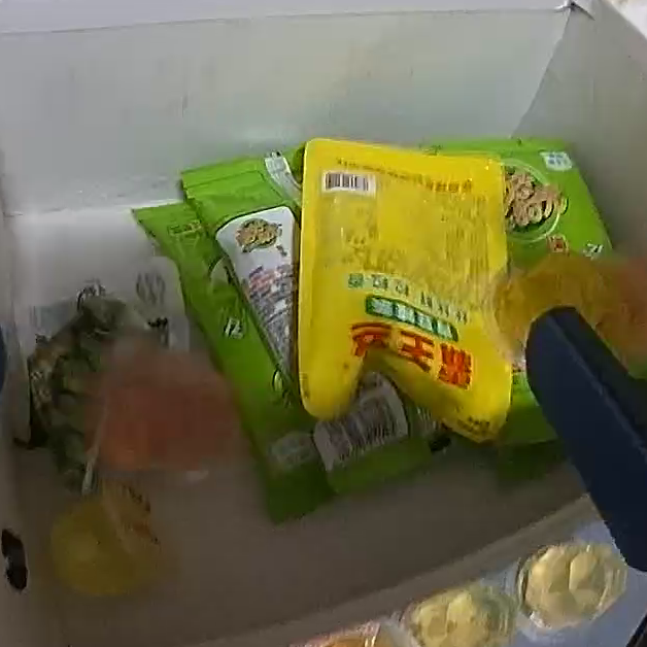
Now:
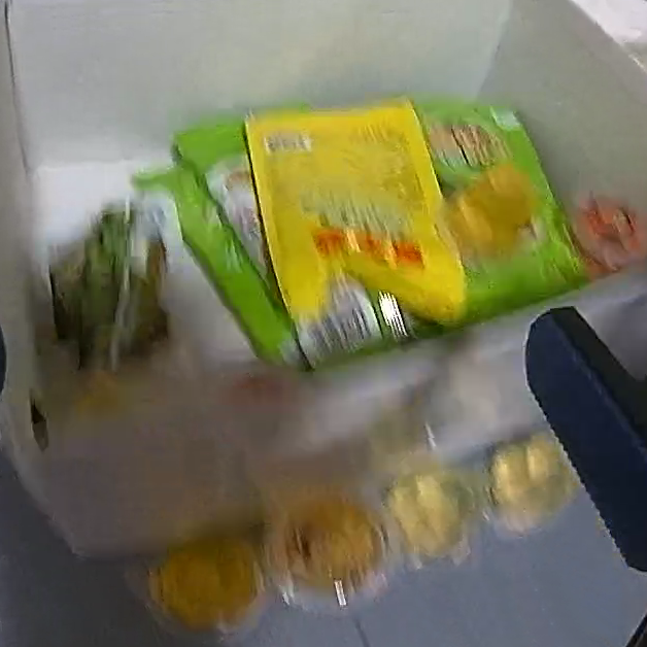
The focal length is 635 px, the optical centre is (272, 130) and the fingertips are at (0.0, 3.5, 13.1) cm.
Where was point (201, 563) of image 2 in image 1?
out of view
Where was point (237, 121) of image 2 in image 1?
[254, 157]
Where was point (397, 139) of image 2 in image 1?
[437, 187]
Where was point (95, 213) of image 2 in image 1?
[82, 276]
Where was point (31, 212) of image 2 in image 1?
[10, 271]
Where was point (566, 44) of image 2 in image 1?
[628, 77]
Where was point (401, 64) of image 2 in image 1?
[436, 95]
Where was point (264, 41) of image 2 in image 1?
[279, 68]
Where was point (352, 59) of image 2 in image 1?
[381, 89]
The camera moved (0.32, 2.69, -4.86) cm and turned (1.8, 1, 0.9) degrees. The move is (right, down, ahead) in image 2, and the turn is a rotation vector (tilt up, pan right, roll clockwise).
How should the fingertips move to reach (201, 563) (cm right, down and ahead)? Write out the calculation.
Match in image 1: out of view, so can't triangulate
Depth by eye ≈ 18.4 cm
Right of the camera ≈ -2.5 cm
Down from the camera ≈ 15.2 cm
Offset = (right, down, depth) - fingertips = (-2.5, 15.2, 18.4) - (0.0, 3.5, 13.1) = (-2.5, 11.7, 5.3) cm
If I closed now, would that point be between the fingertips? no
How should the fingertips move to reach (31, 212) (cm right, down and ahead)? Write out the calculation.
Match in image 1: (10, 271)
Lens distortion: significant, but it mostly cancels in the depth
With the camera's turn undone = (10, 271) rotated by (-1.8, -1, -0.9) degrees = (-3, 297)
Shift in y = 297 - 212 = 85 px
Pixels from centre = 297 - 130 = 167 px
Depth = (focal length * move down - pixels from centre * move ahead) / shift = (635 * 2.69 - 167 * (-4.86)) / 85 = (1708.15 - (-811.62)) / 85 = 2519.77 / 85 = 29.6 cm
Right of the camera ≈ -11.9 cm
Down from the camera ≈ 4.1 cm
Offset = (right, down, depth) - fingertips = (-11.9, 4.1, 29.6) - (0.0, 3.5, 13.1) = (-11.9, 0.6, 16.5) cm
If I closed now, would that point be between the fingertips? no
